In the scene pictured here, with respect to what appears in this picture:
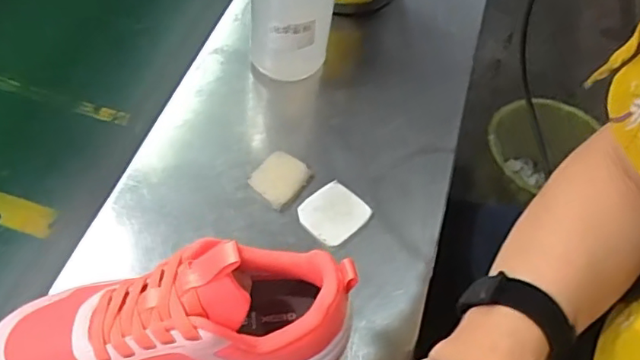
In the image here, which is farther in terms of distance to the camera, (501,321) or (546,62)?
(546,62)

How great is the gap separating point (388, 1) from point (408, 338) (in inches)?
14.92

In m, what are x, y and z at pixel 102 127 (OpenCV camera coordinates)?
(-0.213, -0.051, 0.522)

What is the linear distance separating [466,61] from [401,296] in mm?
295

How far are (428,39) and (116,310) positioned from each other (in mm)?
457

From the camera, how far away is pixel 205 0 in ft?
2.074

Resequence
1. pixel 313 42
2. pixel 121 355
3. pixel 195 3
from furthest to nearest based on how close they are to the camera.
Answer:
pixel 195 3 → pixel 313 42 → pixel 121 355

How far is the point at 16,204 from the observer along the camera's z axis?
0.458 m

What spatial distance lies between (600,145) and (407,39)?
11.51 inches

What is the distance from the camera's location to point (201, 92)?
0.520m

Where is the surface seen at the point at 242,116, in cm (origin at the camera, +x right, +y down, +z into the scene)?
(-7.5, -6.0, 51.7)

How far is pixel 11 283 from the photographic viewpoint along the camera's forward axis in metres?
0.423

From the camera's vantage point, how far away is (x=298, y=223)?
44.9 cm

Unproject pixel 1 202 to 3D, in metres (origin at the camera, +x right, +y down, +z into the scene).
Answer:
(-0.276, 0.019, 0.458)

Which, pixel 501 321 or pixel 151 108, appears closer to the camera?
pixel 501 321

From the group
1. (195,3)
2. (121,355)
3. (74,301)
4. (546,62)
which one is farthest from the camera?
(546,62)

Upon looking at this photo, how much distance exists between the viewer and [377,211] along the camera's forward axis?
1.526ft

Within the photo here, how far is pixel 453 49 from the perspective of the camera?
2.044 ft

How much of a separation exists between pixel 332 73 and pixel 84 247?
0.993 feet

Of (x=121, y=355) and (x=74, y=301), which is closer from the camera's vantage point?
(x=121, y=355)

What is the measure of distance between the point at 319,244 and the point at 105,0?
0.415 metres

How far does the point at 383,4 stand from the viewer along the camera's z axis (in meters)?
0.625

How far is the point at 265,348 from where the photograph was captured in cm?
31.1
